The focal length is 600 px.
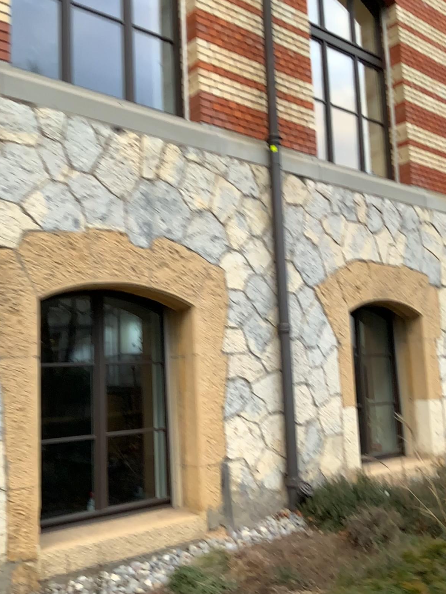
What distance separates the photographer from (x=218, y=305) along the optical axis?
4953mm

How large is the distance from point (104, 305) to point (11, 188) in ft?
4.04

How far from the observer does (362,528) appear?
4.09 meters

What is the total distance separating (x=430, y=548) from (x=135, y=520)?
10.3 feet

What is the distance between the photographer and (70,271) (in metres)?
4.17

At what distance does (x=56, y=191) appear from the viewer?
4.18 meters

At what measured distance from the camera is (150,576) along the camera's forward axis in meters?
3.77

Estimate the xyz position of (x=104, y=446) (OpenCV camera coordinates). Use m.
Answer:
(-0.91, 1.16, 4.59)

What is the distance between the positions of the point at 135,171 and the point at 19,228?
1.10 m

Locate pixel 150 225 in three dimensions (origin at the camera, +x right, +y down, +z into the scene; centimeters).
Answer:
(-57, -56, 468)

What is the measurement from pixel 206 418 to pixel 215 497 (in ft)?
2.03

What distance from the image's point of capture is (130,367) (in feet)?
16.0

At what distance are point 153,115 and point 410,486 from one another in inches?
145

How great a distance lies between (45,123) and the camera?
4186 millimetres

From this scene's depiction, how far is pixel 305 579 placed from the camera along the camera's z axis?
368 cm

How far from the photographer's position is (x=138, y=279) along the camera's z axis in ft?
14.7

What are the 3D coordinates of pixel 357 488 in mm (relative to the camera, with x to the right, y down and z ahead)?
(1080, 1551, 4848)

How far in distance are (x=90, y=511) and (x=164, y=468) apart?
29.9 inches
